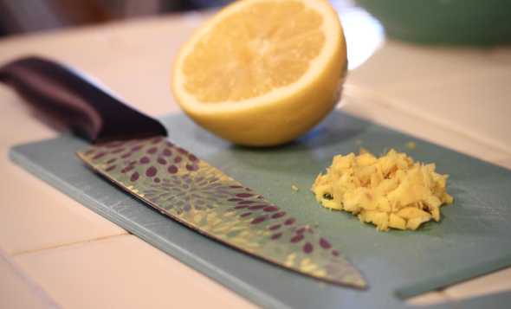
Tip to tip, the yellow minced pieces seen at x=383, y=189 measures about 52mm.
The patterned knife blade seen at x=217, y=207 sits 387mm from the camera.
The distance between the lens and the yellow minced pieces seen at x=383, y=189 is 378mm.
